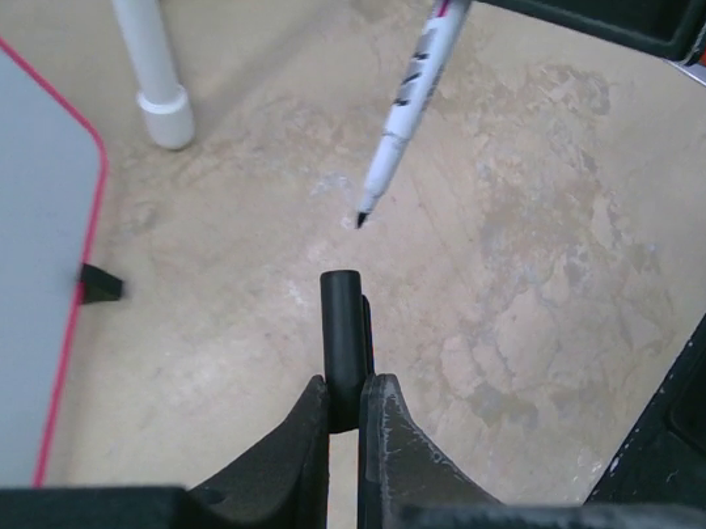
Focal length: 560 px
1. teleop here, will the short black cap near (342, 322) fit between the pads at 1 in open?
Yes.
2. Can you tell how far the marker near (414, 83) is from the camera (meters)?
About 0.17 m.
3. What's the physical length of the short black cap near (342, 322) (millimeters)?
It's about 40 mm long.
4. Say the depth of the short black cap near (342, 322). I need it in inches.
6 in.
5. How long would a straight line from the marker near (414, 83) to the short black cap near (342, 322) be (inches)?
It comes to 3 in.
